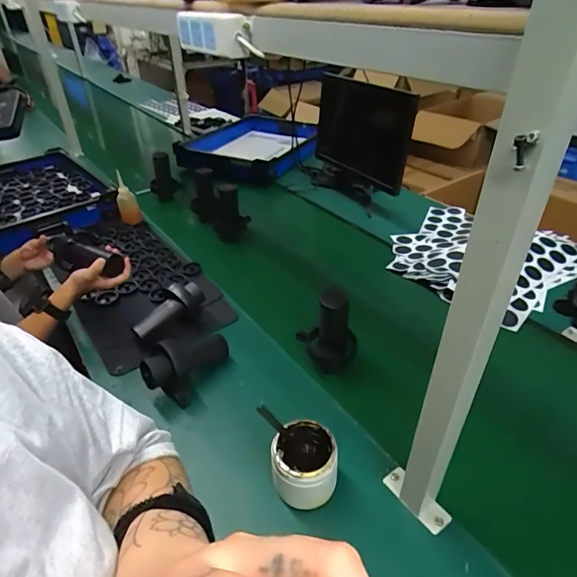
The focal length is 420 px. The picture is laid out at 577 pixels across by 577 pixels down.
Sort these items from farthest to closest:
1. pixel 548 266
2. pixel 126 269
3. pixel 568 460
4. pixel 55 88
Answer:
pixel 55 88 → pixel 548 266 → pixel 126 269 → pixel 568 460

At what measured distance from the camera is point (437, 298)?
986 millimetres

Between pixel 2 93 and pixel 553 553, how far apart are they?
3.905 feet

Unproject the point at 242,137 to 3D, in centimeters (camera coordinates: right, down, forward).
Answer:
(-21.7, -70.7, 195.0)

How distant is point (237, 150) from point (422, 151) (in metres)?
0.93

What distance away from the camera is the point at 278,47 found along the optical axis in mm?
505

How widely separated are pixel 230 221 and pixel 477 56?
883 mm

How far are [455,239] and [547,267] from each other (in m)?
0.23

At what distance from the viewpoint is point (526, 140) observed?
28.5cm

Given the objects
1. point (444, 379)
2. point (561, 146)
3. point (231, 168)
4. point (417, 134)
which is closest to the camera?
point (561, 146)

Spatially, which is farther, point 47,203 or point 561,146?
point 47,203

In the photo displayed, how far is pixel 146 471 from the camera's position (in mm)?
310

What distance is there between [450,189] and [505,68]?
137.9cm

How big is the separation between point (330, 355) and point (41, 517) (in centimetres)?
61.6

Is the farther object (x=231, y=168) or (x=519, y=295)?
(x=231, y=168)

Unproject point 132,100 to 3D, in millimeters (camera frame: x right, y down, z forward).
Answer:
(-906, -1094, 2429)

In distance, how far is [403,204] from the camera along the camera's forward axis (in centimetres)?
139.5

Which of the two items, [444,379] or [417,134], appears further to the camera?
[417,134]

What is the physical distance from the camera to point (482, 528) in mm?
721

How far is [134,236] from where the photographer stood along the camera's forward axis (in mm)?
1192

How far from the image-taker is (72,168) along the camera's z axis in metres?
1.44

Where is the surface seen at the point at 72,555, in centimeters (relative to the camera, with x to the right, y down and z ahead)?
(-10.9, 13.5, 21.1)

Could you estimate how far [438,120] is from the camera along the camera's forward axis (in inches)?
76.51
